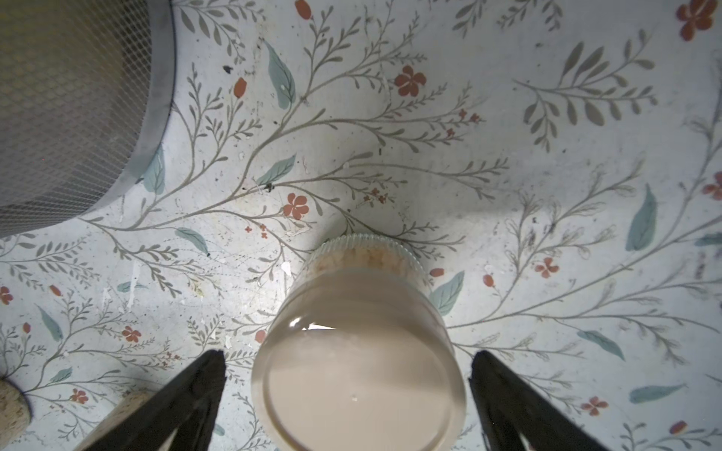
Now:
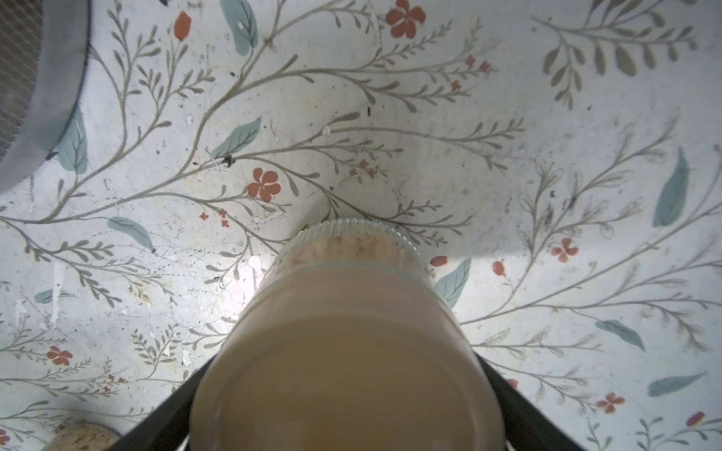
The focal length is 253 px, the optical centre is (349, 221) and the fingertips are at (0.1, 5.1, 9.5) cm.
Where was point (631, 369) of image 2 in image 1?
[613, 376]
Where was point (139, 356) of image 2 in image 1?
[191, 338]
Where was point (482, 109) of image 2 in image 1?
[472, 151]
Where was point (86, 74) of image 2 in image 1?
[168, 122]
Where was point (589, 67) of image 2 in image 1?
[563, 118]
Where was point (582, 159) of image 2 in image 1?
[559, 192]
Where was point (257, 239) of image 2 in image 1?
[288, 248]
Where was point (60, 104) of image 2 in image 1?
[149, 143]
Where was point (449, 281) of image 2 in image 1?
[446, 289]
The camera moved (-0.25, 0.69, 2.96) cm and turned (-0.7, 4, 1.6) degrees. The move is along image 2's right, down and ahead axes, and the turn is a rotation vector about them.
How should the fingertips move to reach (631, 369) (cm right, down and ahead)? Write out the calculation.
Same point in image 1: (613, 376)
Lens distortion: small
With the camera's turn undone = (613, 376) rotated by (0.7, -4, -1.6) degrees = (581, 355)
Disparity in x = 581 - 631 = -50 px
Pixels from centre = 581 - 349 = 232 px
Depth = (focal length × move right - pixels from centre × move ahead) / disparity = (253 × (-0.25) - 232 × 2.96) / (-50) = (-63.25 - 686.72) / (-50) = -749.97 / (-50) = 15.0 cm
Right of the camera ≈ 16.7 cm
Down from the camera ≈ 8.2 cm
From the fingertips = (right, down, depth) - fingertips = (16.7, 8.2, 15.0) - (0.1, 5.1, 9.5) = (16.6, 3.1, 5.5) cm
Would closing now pinch that exact spot? no
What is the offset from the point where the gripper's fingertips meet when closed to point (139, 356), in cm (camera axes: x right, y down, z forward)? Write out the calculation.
Same point in image 1: (191, 338)
Lens distortion: small
With the camera's turn undone = (191, 338) rotated by (0.7, -4, -1.6) degrees = (170, 345)
Disparity in x = 170 - 139 = 31 px
Pixels from centre = 170 - 349 = -179 px
Depth = (focal length × move right - pixels from centre × move ahead) / disparity = (253 × (-0.25) - (-179) × 2.96) / 31 = (-63.25 - (-529.84)) / 31 = 466.59 / 31 = 15.1 cm
Right of the camera ≈ -12.5 cm
Down from the camera ≈ 7.5 cm
From the fingertips = (right, down, depth) - fingertips = (-12.5, 7.5, 15.1) - (0.1, 5.1, 9.5) = (-12.6, 2.4, 5.6) cm
Would closing now pinch that exact spot? no
